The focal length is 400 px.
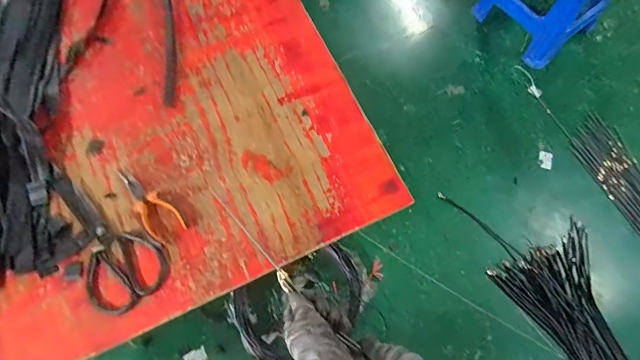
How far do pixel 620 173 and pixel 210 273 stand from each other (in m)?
1.494

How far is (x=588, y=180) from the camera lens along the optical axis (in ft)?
4.657

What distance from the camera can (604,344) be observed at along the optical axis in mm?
1229

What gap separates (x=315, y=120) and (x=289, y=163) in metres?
0.094

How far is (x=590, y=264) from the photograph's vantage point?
1.327 meters

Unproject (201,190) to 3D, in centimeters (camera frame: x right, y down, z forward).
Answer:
(-19.2, 1.6, 66.7)

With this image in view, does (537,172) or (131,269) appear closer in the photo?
(131,269)

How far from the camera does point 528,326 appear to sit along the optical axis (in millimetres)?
1259

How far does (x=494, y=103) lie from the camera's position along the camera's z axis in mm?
1521

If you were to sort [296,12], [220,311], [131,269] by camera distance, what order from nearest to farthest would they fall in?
[131,269] < [296,12] < [220,311]

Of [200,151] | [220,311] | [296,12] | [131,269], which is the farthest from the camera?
[220,311]

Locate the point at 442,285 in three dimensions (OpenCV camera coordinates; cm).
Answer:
(40.9, 35.0, 132.3)

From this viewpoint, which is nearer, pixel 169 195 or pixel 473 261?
pixel 169 195

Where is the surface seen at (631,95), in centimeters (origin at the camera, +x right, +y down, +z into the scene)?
(123.4, -33.5, 150.6)

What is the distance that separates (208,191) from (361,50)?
49.94 inches

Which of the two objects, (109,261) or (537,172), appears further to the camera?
(537,172)

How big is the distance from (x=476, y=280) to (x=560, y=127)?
2.234 feet

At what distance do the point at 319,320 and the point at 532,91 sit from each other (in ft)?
4.812

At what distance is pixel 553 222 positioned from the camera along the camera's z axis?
136.4 centimetres

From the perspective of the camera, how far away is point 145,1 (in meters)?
0.812

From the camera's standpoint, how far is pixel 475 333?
1.261 metres

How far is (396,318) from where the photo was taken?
1.288 m

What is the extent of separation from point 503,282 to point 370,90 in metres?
0.817
